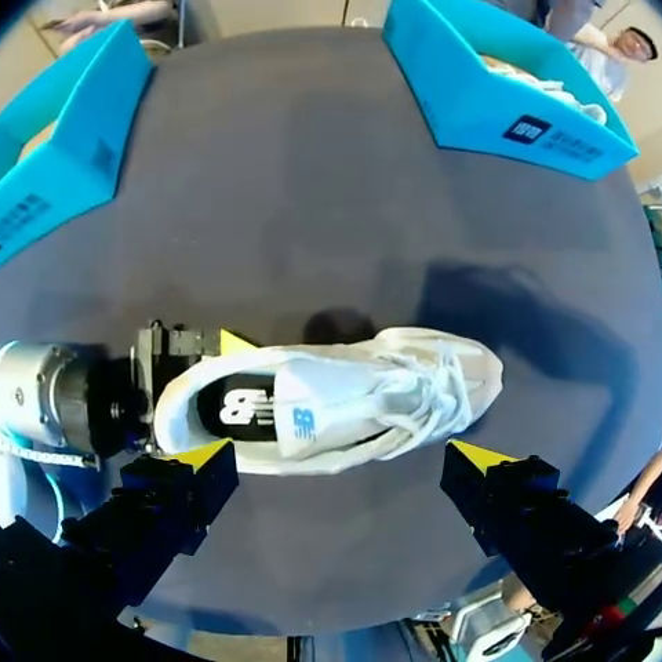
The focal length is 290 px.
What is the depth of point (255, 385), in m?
0.224
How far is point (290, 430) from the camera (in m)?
0.175
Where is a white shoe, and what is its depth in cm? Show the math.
Pixel: (301, 407)
Opposite edges: (320, 344), (338, 470)
Size in pixels = √((338 − 320)² + (470 − 344)²) = 127 px
Real size ≈ 8.1 cm
Distance from the camera = focal length × real size / size in pixels = 290 × 8.1 / 127 = 18.5 cm
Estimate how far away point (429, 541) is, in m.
0.282
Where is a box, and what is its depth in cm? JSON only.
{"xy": [476, 109], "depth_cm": 21.1}
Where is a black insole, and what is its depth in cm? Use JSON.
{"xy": [233, 406], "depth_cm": 22.0}
